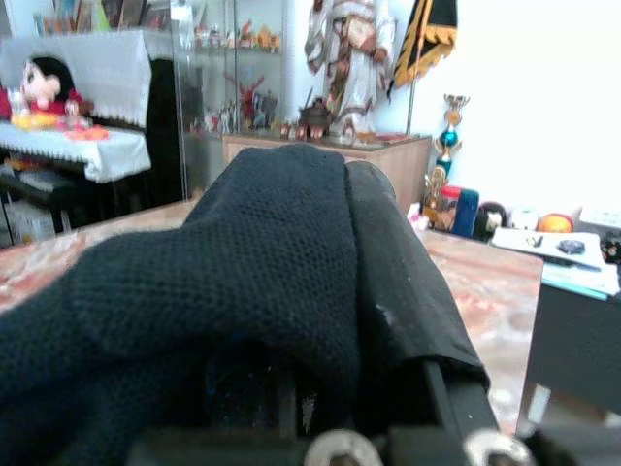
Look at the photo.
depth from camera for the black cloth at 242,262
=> Looks like 6.9 cm.
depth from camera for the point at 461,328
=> Looks like 7.9 cm.
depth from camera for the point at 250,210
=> Looks like 6.9 cm.
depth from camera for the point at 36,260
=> Looks like 62.7 cm.
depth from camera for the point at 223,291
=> Looks like 6.6 cm.
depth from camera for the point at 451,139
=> Looks like 142.3 cm.
